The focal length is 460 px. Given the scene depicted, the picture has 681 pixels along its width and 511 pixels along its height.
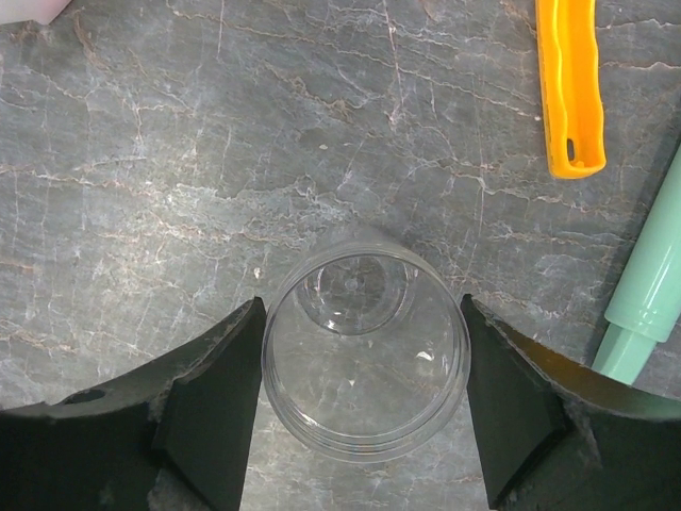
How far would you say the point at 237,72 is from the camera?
0.766 ft

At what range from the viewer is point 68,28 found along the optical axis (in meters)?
0.230

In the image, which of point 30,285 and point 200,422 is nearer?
point 200,422

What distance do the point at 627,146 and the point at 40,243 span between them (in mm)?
313

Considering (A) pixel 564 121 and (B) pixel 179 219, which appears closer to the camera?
(A) pixel 564 121

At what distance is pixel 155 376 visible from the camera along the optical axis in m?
0.087

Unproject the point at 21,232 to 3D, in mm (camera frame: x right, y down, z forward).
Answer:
(-162, -12, 243)

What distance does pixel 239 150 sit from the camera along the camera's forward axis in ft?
0.782

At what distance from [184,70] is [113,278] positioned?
0.112 meters

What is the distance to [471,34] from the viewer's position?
0.232 m

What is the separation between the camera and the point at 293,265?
0.246 m

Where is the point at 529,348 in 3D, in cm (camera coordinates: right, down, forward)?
(4.1, 2.0, 9.8)

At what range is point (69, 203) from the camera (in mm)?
241

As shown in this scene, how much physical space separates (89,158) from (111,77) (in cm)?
4.1

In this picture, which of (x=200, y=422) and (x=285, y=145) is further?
(x=285, y=145)

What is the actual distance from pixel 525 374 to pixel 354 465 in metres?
0.204

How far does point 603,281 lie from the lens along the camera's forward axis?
249 mm

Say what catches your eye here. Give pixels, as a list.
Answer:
- clear cup (367, 351)
